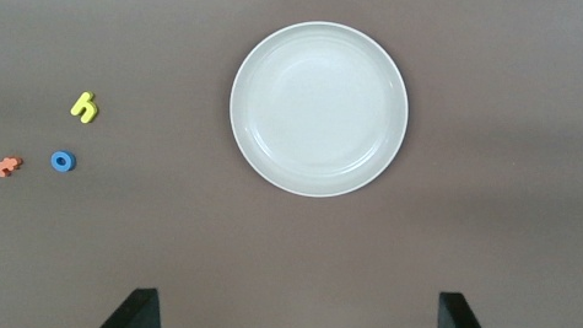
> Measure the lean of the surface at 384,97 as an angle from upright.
70°
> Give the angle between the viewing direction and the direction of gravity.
18°
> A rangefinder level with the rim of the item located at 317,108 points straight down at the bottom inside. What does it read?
1.8 centimeters
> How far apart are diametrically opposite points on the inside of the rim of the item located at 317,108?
18.6 centimeters
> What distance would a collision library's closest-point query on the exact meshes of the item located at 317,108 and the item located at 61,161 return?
20.6 centimeters
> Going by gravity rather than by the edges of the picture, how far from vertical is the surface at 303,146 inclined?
88°
